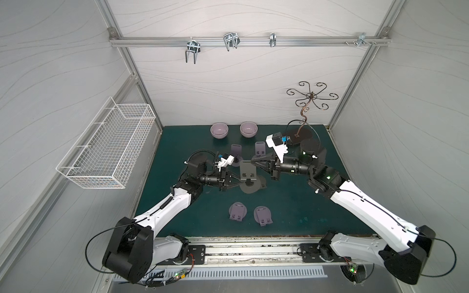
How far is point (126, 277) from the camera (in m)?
0.403
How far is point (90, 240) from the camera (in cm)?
40.5
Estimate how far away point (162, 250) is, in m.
0.534
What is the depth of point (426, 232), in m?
0.406
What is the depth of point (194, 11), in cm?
75.3
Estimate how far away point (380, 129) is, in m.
0.846
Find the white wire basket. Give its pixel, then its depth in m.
(107, 152), 0.704 m
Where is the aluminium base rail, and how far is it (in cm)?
(222, 252), 76.4 cm
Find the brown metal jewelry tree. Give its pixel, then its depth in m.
(298, 135), 1.166 m
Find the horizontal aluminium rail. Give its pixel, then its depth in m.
(113, 41), 0.782 m
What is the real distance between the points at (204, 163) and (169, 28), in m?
0.641
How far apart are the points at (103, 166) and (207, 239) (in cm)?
52.9
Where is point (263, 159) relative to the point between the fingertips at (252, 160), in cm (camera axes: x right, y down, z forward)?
3.6, -0.6, -3.3
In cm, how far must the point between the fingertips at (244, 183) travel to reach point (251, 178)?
6.5
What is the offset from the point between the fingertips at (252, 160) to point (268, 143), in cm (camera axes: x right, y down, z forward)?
4.4, -5.8, -7.4
